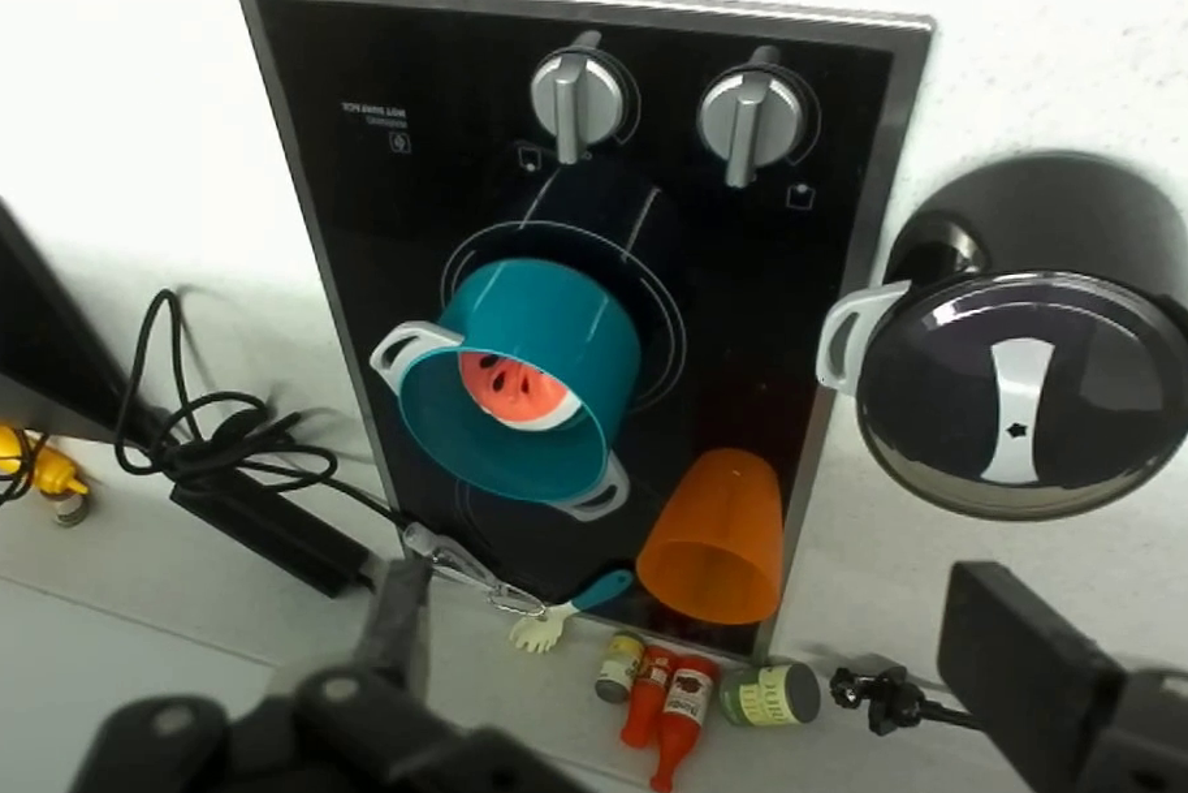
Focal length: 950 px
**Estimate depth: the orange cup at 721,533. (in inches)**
About 19.8 in.

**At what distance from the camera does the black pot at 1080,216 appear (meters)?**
The camera is 0.338 m from the black pot at 1080,216.

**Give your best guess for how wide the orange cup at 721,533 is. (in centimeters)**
I'd say 7.5 cm.

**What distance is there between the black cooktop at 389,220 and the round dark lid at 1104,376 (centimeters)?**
Approximately 34.6 cm.

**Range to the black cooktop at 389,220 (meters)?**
It's about 0.522 m away.

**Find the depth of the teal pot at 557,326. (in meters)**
About 0.461 m.

